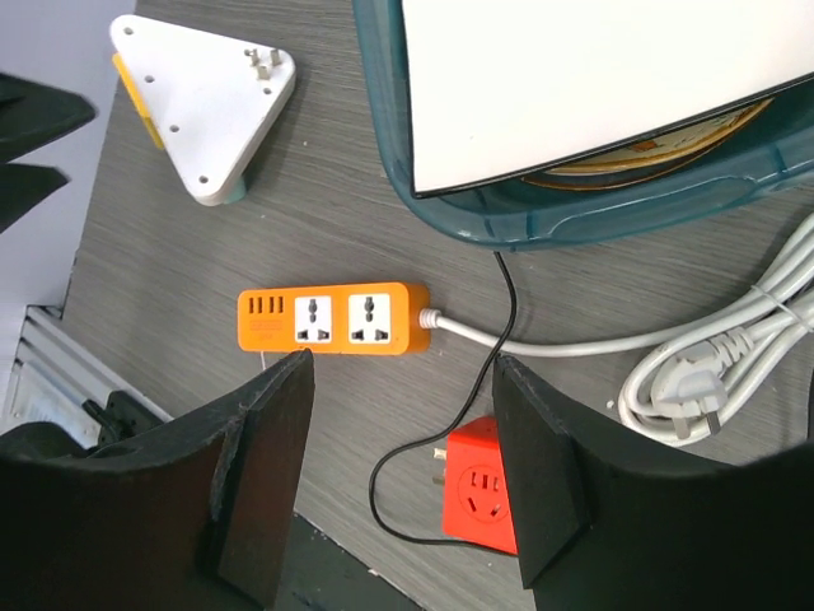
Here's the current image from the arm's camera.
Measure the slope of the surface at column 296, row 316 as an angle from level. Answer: Around 1 degree.
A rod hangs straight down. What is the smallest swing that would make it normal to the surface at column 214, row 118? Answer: Around 41 degrees.
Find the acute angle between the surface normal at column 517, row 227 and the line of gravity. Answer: Around 6 degrees.
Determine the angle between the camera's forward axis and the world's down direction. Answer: Around 29 degrees.
